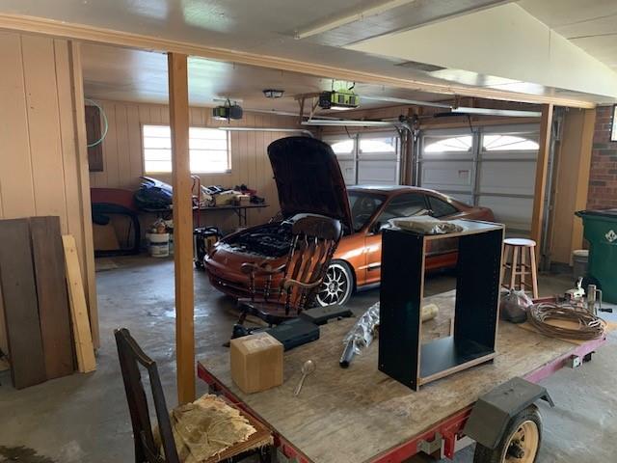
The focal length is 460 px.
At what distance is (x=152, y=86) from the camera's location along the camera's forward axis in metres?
6.15

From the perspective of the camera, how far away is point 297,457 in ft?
5.56

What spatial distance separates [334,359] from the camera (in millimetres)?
2496

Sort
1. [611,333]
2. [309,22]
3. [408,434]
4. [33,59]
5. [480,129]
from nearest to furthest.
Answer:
[408,434] < [309,22] < [33,59] < [611,333] < [480,129]

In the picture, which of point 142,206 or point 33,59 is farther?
point 142,206

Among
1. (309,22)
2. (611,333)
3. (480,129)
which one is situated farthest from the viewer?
(480,129)

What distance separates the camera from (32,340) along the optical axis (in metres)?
3.28

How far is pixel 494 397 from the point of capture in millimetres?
1994

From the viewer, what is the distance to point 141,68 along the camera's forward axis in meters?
4.84

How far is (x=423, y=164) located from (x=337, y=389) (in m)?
6.67

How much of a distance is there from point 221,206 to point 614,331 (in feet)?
20.3

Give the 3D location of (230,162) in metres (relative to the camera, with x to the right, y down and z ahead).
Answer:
(-1.62, -1.44, 9.52)

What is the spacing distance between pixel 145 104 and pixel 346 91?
14.2ft

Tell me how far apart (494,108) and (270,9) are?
19.4 ft

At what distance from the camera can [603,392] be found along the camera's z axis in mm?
3184

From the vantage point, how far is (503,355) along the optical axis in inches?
101

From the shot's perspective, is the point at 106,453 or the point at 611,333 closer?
the point at 106,453

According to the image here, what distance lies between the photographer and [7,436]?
2635mm

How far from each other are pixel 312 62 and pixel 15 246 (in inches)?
96.8

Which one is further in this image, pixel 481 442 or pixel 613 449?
pixel 613 449

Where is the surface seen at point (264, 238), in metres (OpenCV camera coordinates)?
(-0.49, 0.08, 5.08)

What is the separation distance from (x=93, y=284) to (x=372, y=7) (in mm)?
2937

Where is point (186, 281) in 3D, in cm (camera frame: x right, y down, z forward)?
(-71, 29, 266)
